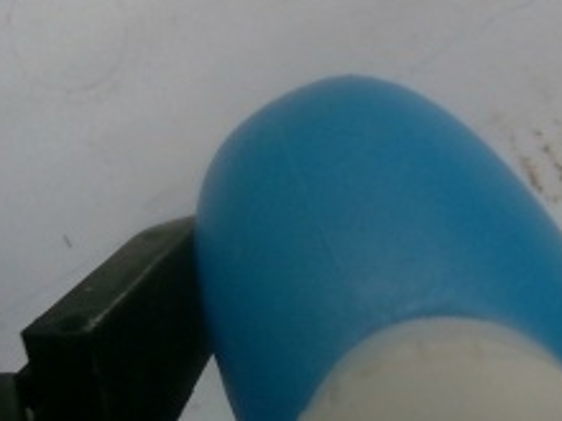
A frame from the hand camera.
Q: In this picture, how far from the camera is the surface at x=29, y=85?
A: 25.3 cm
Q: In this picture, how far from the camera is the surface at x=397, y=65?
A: 22.2 cm
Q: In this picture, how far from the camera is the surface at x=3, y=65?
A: 25.4 cm
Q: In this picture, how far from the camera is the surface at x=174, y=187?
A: 24.4 cm
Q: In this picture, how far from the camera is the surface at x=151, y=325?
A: 8.2 cm
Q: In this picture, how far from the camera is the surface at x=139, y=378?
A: 7.9 cm
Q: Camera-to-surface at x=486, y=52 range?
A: 21.5 cm
